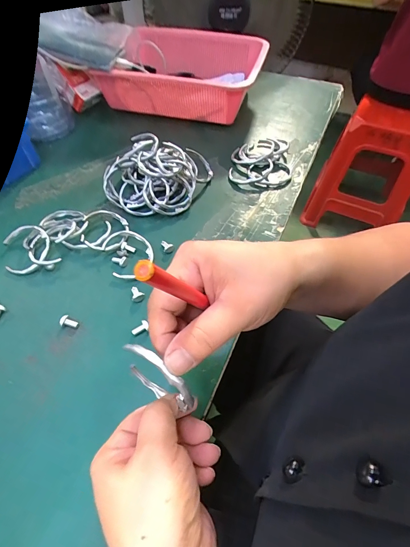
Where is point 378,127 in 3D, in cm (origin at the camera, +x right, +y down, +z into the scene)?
(62.2, -52.4, 108.3)

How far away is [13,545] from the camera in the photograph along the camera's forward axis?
216mm

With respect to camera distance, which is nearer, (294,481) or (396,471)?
(396,471)

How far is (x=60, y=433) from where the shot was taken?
0.26 meters

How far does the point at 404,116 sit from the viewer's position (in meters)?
1.10

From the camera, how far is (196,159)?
0.46 metres

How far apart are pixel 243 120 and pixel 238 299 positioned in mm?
482

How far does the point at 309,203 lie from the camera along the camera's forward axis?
1.36 meters

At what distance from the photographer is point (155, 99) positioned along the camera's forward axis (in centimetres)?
51.4

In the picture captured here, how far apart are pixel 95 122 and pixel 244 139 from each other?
280mm

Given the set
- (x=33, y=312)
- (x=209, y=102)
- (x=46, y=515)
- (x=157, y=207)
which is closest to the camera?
(x=46, y=515)

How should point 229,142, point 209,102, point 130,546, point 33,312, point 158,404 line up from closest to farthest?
point 130,546 < point 158,404 < point 33,312 < point 209,102 < point 229,142

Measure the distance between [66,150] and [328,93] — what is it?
0.51 m

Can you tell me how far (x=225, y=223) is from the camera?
39.7 centimetres

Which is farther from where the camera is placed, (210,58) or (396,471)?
(210,58)

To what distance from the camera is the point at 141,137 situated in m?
0.43

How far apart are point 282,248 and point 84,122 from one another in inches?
20.35

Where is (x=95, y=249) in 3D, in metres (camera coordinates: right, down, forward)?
(-0.132, -0.029, 0.364)

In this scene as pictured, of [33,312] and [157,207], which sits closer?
[33,312]

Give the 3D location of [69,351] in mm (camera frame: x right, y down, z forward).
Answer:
(-133, 77, 298)

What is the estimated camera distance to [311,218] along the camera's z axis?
1402 mm

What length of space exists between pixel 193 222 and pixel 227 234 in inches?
2.06

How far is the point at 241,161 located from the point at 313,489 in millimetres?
426
